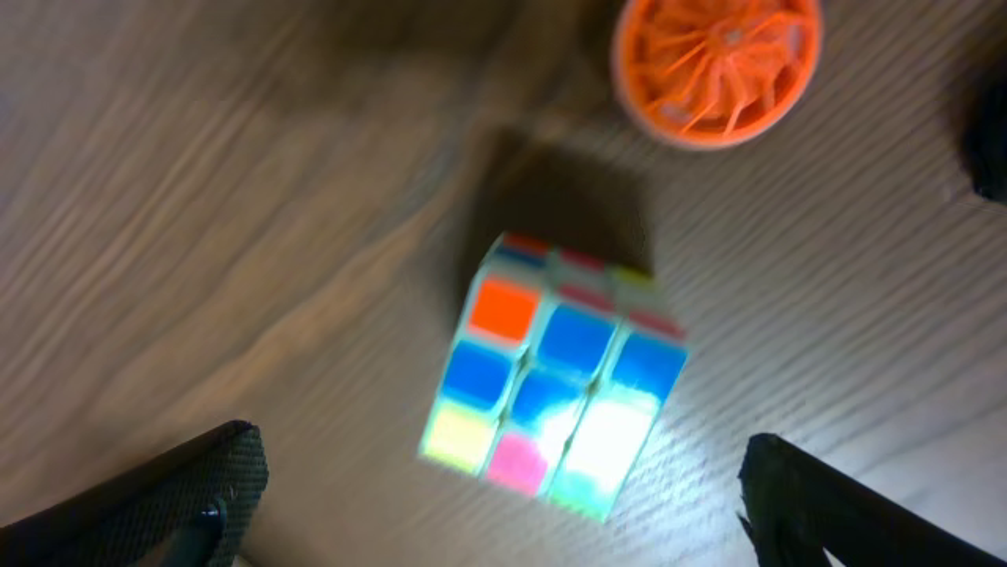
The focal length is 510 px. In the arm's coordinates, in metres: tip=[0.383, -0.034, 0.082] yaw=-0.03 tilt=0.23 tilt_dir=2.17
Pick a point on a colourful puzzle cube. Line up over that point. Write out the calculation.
Colourful puzzle cube: pixel (568, 352)
Going straight down, the gripper lands at: (518, 382)
Gap right in the picture ≈ 0.012 m
Gap up in the picture ≈ 0.009 m
Picture right, in the arm's axes = (cos(yaw), sin(yaw)) = (cos(-0.03), sin(-0.03)) = (1.000, -0.030)
Picture up, in the arm's axes = (-sin(yaw), cos(yaw)) = (0.030, 1.000)
Move = gap right × picture right + gap up × picture up = 0.012 × (1.000, -0.030) + 0.009 × (0.030, 1.000) = (0.012, 0.009) m
Goal = tip + move = (0.383, -0.034) + (0.012, 0.009) = (0.395, -0.025) m
Length of the move = √(0.012² + 0.009²) = 0.015 m
Lined up already (within 0.02 m)? 0.015 < 0.02, so yes
